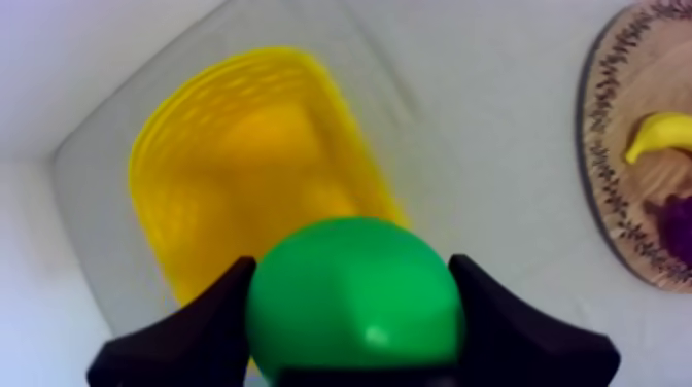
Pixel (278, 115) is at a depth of 36.5 centimetres.
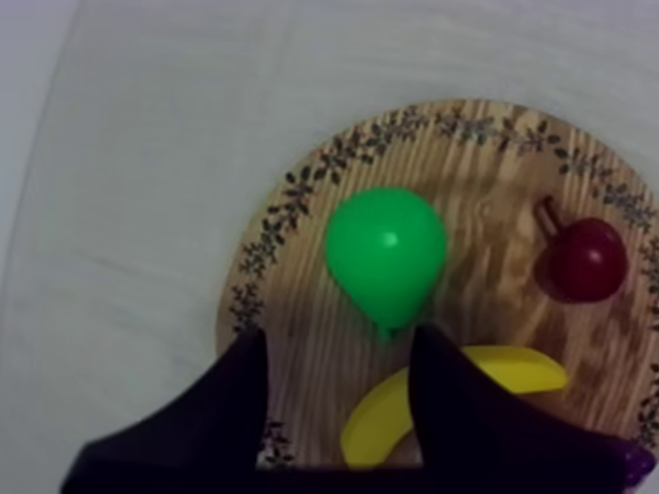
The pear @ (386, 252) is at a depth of 27.3 centimetres.
